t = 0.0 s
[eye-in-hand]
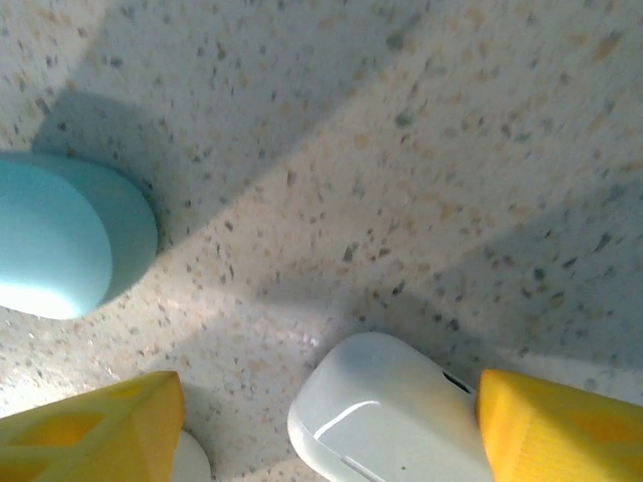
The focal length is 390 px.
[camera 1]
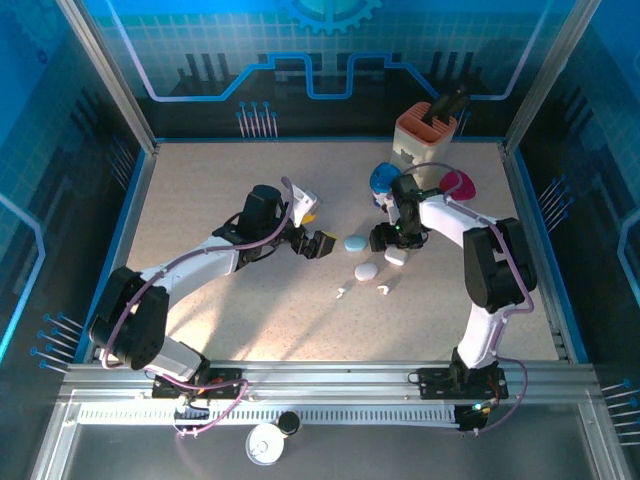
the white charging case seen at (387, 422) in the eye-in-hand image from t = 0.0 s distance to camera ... 9.2 centimeters
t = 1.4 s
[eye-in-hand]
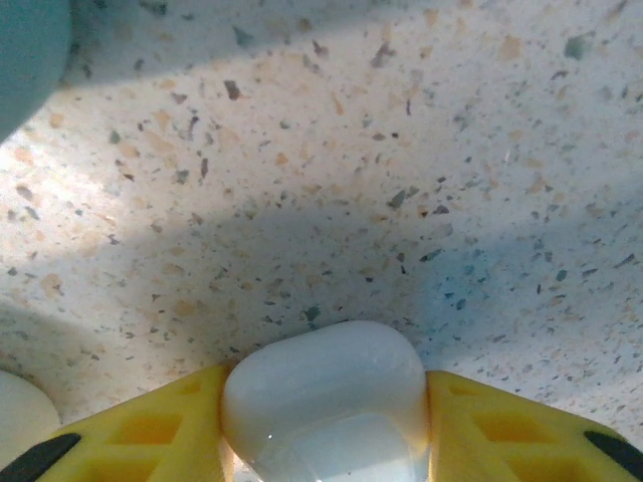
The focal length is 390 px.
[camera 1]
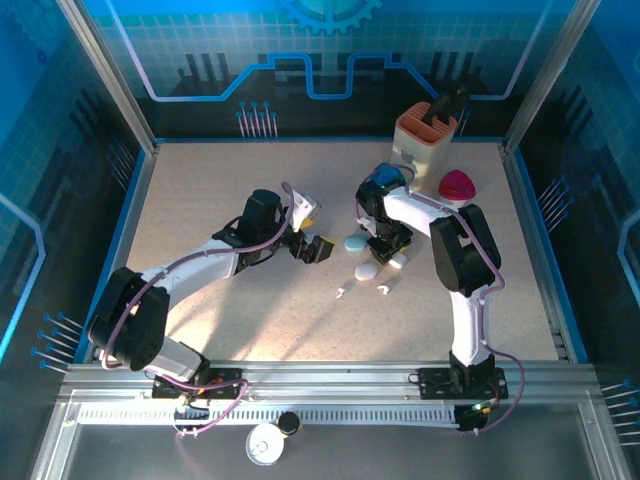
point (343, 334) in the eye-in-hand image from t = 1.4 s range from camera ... 8.3 centimeters
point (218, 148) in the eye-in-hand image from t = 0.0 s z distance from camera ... 10.5 centimeters
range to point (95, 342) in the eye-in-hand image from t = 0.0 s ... 13.4 centimeters
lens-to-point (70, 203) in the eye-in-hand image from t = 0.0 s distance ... 9.1 centimeters
